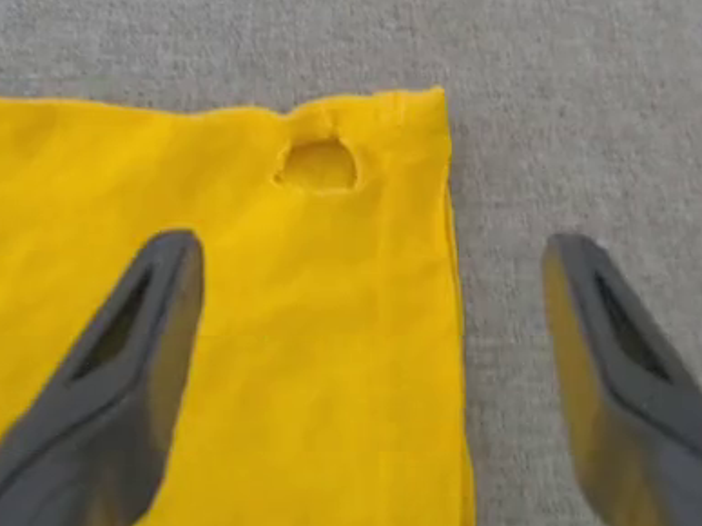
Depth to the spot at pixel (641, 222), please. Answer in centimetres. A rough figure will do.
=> 23 centimetres
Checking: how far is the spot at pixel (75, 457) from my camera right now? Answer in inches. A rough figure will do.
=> 3 inches
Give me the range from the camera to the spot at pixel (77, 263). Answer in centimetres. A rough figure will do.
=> 20 centimetres
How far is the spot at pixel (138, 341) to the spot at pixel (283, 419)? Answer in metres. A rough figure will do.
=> 0.10 metres
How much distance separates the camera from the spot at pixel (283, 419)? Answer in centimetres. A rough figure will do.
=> 19 centimetres
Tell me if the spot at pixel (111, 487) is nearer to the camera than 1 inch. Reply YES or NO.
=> NO
